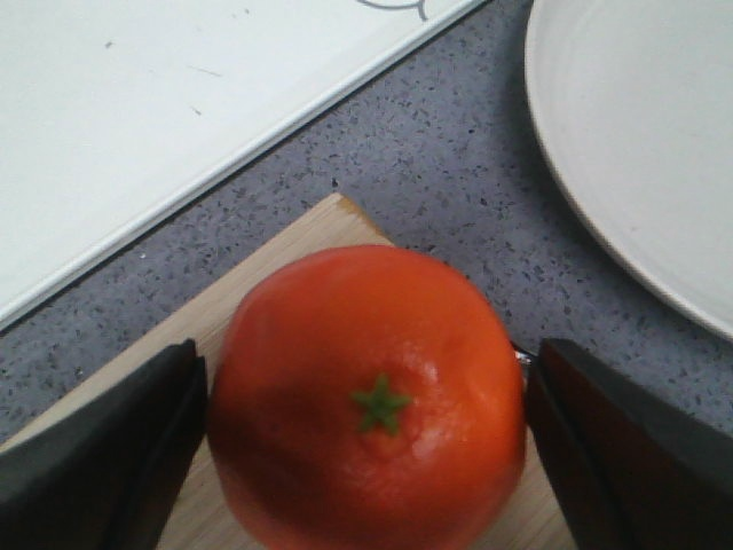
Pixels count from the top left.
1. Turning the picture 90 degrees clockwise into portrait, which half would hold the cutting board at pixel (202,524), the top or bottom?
Top.
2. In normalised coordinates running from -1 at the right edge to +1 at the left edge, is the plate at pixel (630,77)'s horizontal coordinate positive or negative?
Negative.
